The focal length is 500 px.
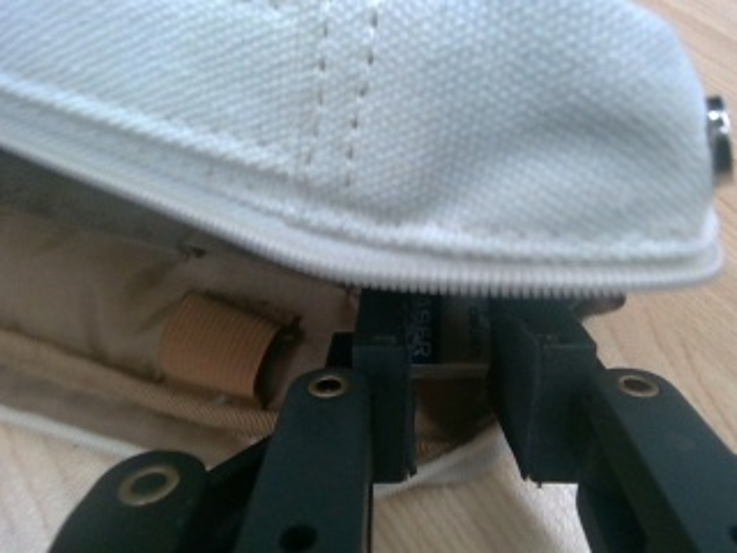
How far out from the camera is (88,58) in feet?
0.19

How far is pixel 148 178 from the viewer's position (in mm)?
54

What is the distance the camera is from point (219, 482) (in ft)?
0.21

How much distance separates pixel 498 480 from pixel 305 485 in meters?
0.06

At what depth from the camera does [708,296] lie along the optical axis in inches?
4.77

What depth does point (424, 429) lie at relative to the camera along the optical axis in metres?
0.09

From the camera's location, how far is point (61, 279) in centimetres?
11.6

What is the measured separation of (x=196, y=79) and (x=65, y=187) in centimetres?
8.4

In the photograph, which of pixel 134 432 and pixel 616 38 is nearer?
pixel 616 38

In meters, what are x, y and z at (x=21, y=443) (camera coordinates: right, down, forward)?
(-0.083, 0.040, 0.126)

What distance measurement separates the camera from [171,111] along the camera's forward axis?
5.4cm

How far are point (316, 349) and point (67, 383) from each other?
0.07 meters

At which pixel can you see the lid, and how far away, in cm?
(381, 127), 5.6 cm

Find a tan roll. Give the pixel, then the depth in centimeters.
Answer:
(219,346), 11.1 centimeters

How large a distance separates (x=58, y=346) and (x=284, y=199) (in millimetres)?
97

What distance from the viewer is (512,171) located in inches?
2.21

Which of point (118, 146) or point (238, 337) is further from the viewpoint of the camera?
point (238, 337)

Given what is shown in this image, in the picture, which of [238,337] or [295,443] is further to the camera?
[238,337]

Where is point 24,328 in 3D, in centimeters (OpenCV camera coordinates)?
(-8.6, 1.3, 13.2)
